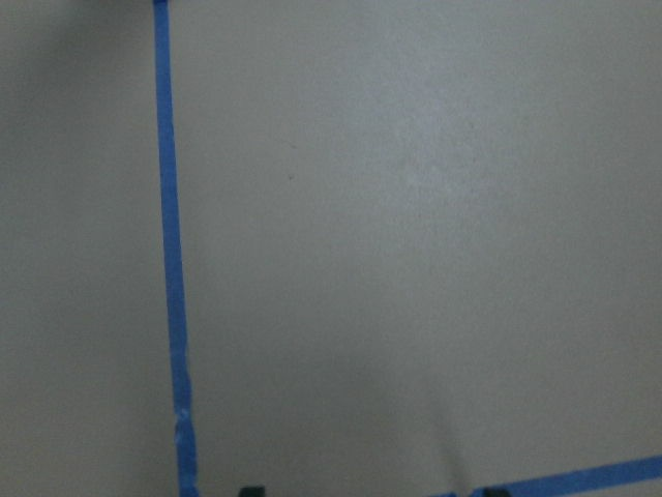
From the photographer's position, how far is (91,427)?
0.247 metres

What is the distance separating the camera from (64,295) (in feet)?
0.887

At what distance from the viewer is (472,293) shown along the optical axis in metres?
0.266

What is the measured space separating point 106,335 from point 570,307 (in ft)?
0.837

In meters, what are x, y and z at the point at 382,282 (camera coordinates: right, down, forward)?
(0.028, 0.020, 0.270)

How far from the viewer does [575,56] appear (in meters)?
0.317

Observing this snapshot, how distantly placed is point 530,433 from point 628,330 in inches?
3.10

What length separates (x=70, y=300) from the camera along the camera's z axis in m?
0.269

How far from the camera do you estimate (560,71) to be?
0.313m

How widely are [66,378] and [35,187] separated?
4.72 inches

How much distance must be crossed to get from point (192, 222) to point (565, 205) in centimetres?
22.0

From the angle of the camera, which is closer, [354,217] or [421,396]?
[421,396]

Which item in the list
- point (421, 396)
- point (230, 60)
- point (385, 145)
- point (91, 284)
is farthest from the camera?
point (230, 60)

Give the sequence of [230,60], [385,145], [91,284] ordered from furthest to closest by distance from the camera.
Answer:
[230,60]
[385,145]
[91,284]

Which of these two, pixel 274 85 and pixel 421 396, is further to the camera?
pixel 274 85

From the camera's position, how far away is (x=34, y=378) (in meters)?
0.256

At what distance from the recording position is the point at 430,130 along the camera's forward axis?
0.983 ft

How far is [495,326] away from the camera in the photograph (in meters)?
0.259

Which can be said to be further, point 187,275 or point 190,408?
point 187,275

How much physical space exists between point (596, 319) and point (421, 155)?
5.30 inches

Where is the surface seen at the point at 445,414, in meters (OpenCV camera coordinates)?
(0.058, 0.086, 0.245)

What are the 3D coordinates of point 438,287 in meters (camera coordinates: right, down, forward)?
(0.059, 0.023, 0.268)

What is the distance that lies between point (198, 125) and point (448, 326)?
197mm
